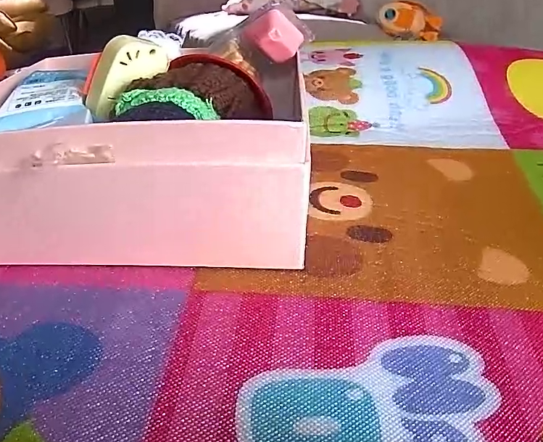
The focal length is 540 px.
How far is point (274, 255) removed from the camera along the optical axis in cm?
23.3

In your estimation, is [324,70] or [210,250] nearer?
[210,250]

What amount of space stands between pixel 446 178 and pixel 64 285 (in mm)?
238

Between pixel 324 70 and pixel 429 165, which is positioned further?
pixel 324 70

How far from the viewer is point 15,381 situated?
17.2 centimetres

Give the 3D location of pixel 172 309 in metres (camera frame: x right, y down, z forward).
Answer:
(-0.040, 0.035, 0.211)

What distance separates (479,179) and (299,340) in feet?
0.66

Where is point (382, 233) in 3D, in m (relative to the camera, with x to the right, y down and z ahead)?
(0.056, 0.005, 0.270)

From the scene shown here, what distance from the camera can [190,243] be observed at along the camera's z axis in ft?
0.76

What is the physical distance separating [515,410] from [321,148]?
244 millimetres

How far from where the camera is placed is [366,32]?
1474mm

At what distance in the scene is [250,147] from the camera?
0.21m

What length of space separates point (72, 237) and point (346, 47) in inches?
14.74

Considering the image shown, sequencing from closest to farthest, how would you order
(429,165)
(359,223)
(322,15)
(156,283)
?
(156,283) < (359,223) < (429,165) < (322,15)

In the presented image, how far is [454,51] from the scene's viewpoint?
490mm

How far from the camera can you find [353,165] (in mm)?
347

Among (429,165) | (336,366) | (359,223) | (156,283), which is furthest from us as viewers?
(429,165)

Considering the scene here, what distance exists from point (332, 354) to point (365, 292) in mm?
44

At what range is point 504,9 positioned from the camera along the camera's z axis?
3.936 ft

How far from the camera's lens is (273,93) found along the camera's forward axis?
32.2cm

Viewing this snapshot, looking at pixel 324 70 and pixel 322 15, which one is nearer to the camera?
pixel 324 70

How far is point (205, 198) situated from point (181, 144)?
0.03m

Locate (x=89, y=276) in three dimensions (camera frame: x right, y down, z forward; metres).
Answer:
(-0.081, 0.023, 0.231)
